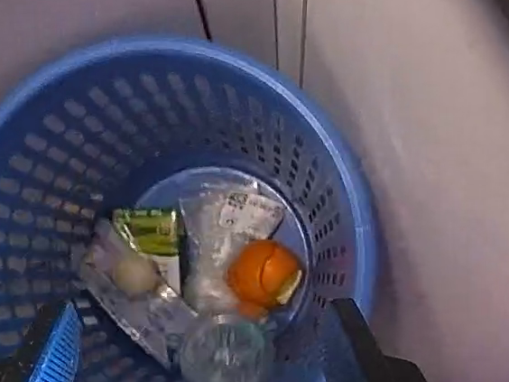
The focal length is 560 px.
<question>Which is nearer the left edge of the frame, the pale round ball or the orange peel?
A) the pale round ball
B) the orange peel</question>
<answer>A) the pale round ball</answer>
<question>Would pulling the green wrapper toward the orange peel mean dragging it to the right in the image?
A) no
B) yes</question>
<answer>B) yes</answer>
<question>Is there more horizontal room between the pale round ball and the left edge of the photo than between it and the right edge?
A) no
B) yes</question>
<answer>A) no</answer>
